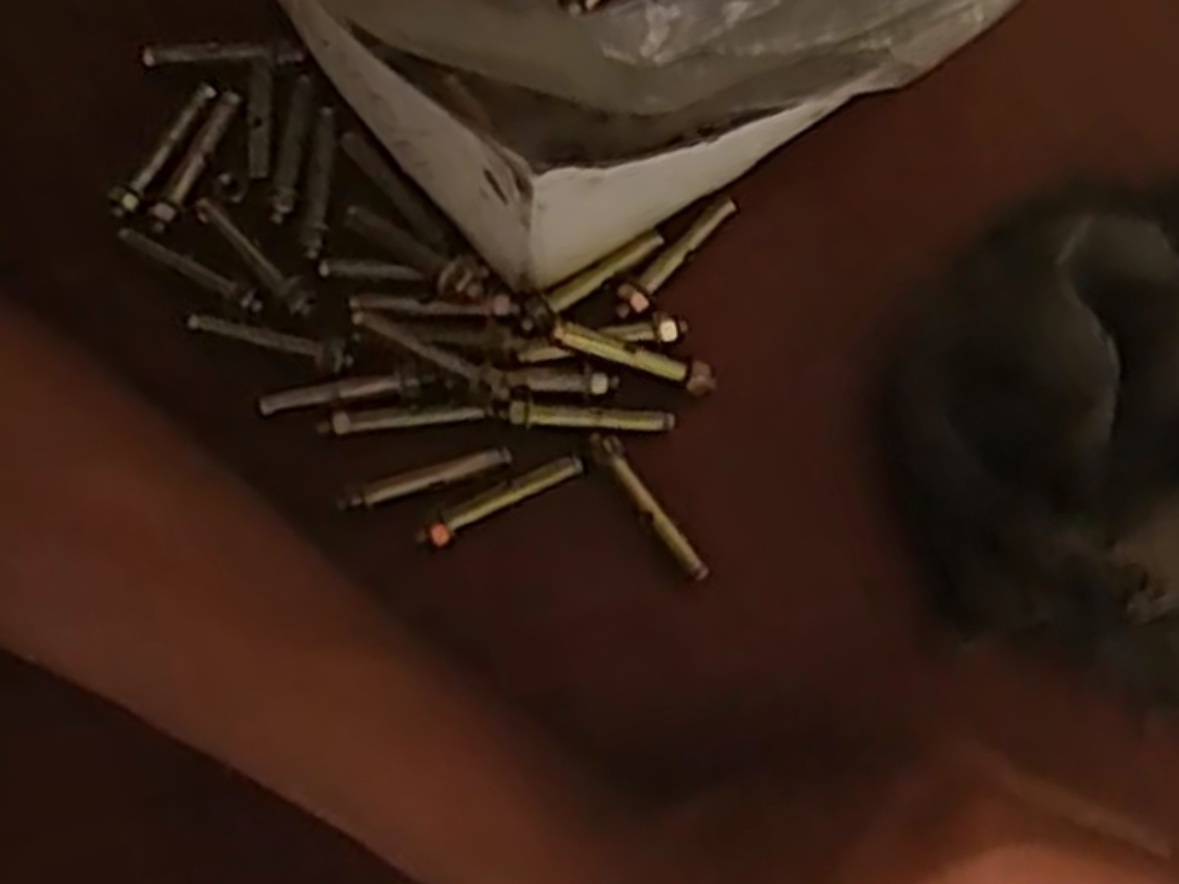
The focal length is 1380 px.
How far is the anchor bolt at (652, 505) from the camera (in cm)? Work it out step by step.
Edge pixels: (595, 435), (704, 582)
Real span: about 4.9 cm
Apparent span = sqrt((704 - 595)^2 + (582 - 435)^2) = 183 px
Depth = focal length * real span / apparent span = 1380 * 4.9 / 183 = 37.0 cm
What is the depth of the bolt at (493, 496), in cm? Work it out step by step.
Edge pixels: (420, 541), (582, 457)
Real span: about 4.8 cm
Apparent span = sqrt((582 - 420)^2 + (541 - 457)^2) = 182 px
Depth = focal length * real span / apparent span = 1380 * 4.8 / 182 = 36.4 cm
